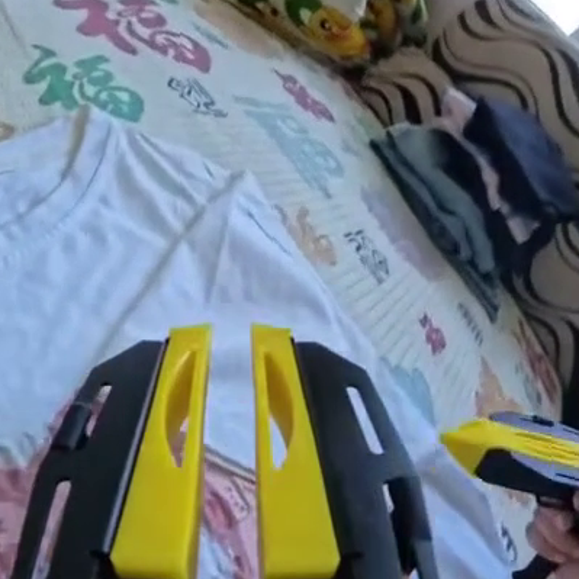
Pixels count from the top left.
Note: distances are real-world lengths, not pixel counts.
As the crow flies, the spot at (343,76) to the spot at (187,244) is 1.16 m.
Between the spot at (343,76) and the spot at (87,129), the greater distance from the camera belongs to the spot at (343,76).
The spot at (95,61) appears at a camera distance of 0.40 m.
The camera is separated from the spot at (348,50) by 1.15 m.
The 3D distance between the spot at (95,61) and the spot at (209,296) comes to 0.33 m.
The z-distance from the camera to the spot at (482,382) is 0.62 m.
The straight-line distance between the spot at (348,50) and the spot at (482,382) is 1.03 m.
